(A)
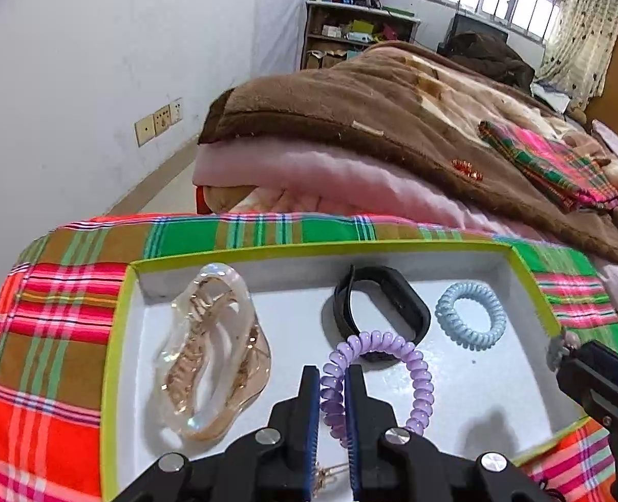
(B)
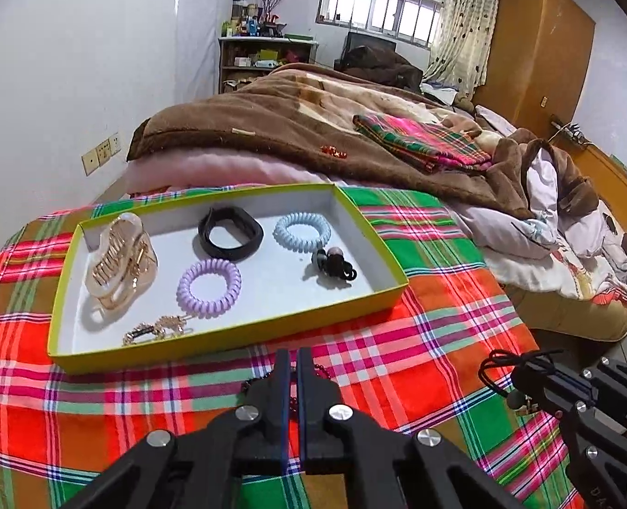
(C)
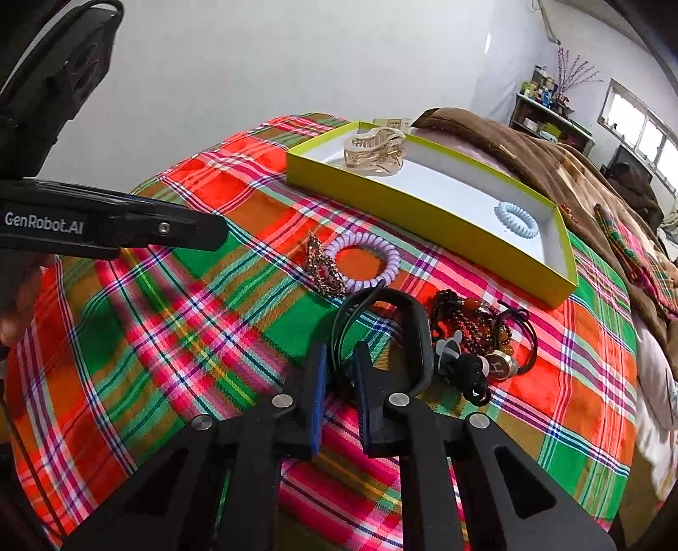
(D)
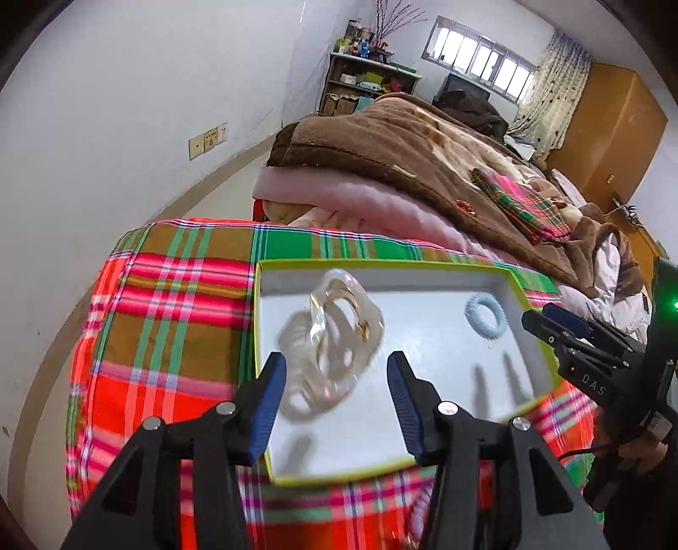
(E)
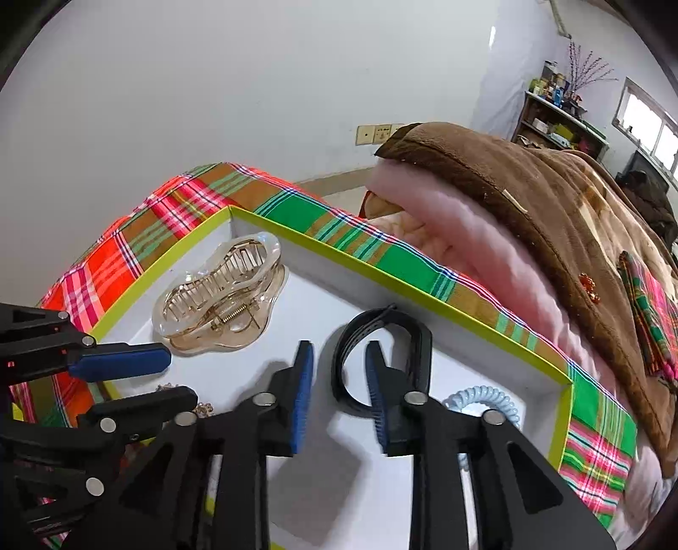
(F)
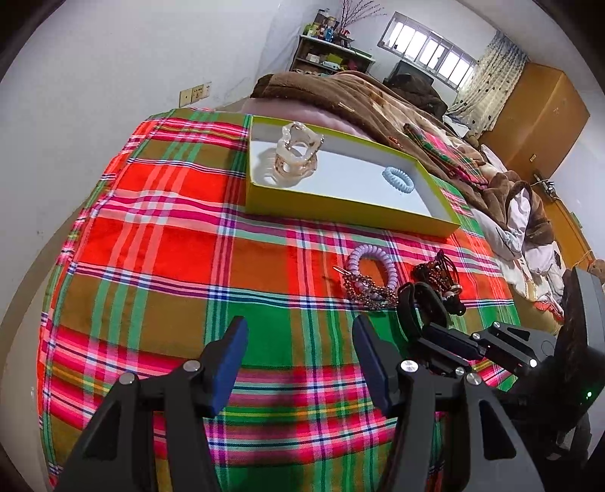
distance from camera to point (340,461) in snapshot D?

Around 0.144 metres.

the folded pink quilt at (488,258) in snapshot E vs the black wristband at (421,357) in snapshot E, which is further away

It's the folded pink quilt.

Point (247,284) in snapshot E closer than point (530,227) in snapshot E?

Yes.

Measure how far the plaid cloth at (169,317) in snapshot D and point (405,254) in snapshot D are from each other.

Around 0.235 metres.

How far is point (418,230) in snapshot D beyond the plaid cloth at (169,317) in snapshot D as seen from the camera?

0.223 metres more distance.

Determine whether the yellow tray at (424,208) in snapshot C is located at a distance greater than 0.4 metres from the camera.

No.

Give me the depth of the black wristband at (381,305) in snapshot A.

0.204 metres.

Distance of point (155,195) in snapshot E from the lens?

Around 0.248 metres.

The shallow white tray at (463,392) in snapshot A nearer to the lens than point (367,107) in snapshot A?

Yes.

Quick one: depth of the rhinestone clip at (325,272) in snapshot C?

Depth: 0.159 metres.

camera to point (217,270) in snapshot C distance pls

Approximately 0.166 metres.

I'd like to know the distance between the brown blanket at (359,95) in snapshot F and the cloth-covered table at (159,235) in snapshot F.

Close to 0.723 metres.

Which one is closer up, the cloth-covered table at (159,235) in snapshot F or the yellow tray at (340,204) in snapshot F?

Looks like the cloth-covered table.

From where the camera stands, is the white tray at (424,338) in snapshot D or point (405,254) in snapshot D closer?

It looks like the white tray at (424,338) in snapshot D is nearer.

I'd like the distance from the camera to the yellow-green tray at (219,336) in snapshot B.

Depth: 0.169 metres.

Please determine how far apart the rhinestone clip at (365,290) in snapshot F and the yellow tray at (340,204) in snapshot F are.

Estimated: 0.079 metres.

